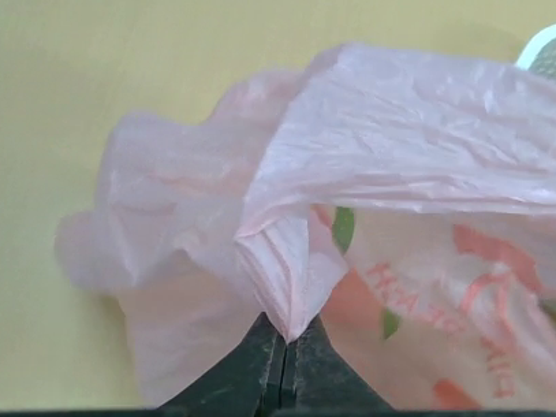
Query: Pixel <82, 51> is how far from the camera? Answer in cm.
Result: approximately 42.8 centimeters
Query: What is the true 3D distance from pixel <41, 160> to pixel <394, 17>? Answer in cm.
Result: approximately 32.7 centimeters
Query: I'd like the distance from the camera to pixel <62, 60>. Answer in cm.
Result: approximately 42.2 centimeters
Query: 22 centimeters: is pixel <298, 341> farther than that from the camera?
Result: no
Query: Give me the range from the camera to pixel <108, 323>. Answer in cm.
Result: approximately 37.7 centimeters
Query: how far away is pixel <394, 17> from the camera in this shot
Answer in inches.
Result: approximately 19.6 inches
